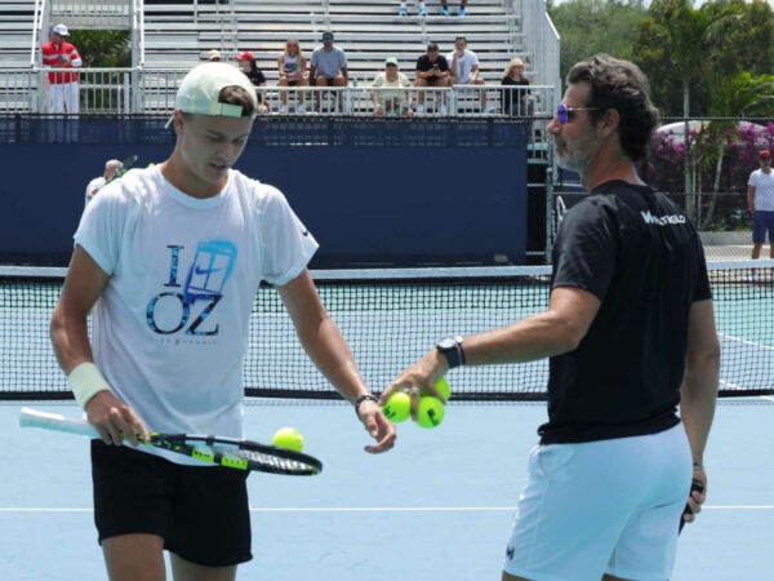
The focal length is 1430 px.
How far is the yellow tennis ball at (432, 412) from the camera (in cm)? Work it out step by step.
Opposite edges: (430, 396), (430, 429)
Real size ≈ 7.6 cm
Size in pixels = 429 - 396 = 33 px
Distance = focal length · real size / size in pixels = 1430 · 7.6 / 33 = 329.3 cm
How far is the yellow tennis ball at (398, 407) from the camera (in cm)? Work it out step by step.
Opposite edges: (397, 391), (397, 423)
Real size ≈ 7.6 cm
Size in pixels = 423 - 391 = 32 px
Distance = focal length · real size / size in pixels = 1430 · 7.6 / 32 = 339.6 cm
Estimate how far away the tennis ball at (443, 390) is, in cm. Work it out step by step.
Opposite edges: (439, 378), (448, 400)
Real size ≈ 5.5 cm
Size in pixels = √((448 - 439)² + (400 - 378)²) = 24 px
Distance = focal length · real size / size in pixels = 1430 · 5.5 / 24 = 327.7 cm
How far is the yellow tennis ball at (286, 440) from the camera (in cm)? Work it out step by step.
Opposite edges: (271, 441), (304, 441)
Real size ≈ 8.7 cm
Size in pixels = 304 - 271 = 33 px
Distance = focal length · real size / size in pixels = 1430 · 8.7 / 33 = 377.0 cm
